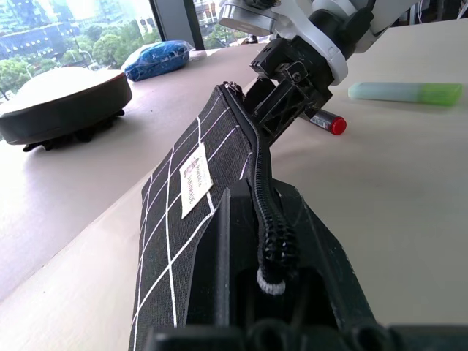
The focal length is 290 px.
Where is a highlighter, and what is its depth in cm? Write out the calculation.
Pixel: (406, 92)
Edge pixels: (405, 83), (405, 102)
Span in the image = 102 - 83 = 19 px
Actual span ≈ 2.1 cm
Distance from the camera = focal length · actual span / span in the image = 290 · 2.1 / 19 = 32.1 cm
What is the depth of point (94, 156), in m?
0.371
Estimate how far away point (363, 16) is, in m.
0.195
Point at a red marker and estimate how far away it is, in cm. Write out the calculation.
Pixel: (325, 121)
Edge pixels: (324, 130), (332, 114)
Span in the image = √((332 - 324)² + (130 - 114)²) = 18 px
Actual span ≈ 1.7 cm
Distance from the camera = focal length · actual span / span in the image = 290 · 1.7 / 18 = 27.4 cm
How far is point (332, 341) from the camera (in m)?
0.050
